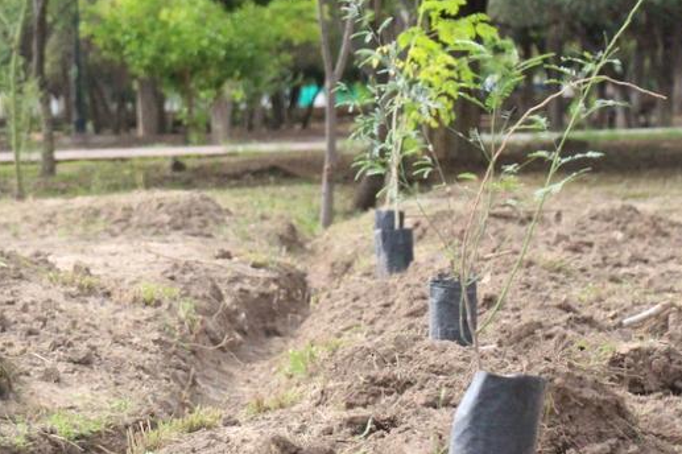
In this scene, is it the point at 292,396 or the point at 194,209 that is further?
the point at 194,209

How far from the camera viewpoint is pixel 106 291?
9292 mm

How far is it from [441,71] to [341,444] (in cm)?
147

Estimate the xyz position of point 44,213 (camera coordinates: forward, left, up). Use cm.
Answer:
(1403, 248, 12)

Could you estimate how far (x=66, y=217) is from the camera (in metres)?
13.6

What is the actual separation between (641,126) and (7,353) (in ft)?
120

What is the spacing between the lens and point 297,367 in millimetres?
7659

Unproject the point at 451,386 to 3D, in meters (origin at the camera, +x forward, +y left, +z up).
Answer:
(6.29, -0.41, -0.59)

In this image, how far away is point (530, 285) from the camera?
30.0 feet

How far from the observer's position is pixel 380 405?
6.20 metres

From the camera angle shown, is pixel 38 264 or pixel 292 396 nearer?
pixel 292 396

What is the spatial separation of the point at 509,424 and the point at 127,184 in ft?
50.3

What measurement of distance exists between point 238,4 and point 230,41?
32.5 ft

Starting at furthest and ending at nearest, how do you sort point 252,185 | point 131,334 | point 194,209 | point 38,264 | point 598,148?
1. point 598,148
2. point 252,185
3. point 194,209
4. point 38,264
5. point 131,334

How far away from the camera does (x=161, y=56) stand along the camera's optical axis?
107 feet

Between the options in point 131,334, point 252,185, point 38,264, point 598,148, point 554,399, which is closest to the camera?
point 554,399

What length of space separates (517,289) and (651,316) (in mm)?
1071

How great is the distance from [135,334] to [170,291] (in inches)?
40.1

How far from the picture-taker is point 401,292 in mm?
8806

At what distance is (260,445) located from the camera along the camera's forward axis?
5.42m

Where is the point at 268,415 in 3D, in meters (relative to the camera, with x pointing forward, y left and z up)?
(6.71, 0.29, -0.75)

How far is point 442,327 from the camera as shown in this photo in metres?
7.18

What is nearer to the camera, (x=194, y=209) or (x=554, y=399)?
(x=554, y=399)
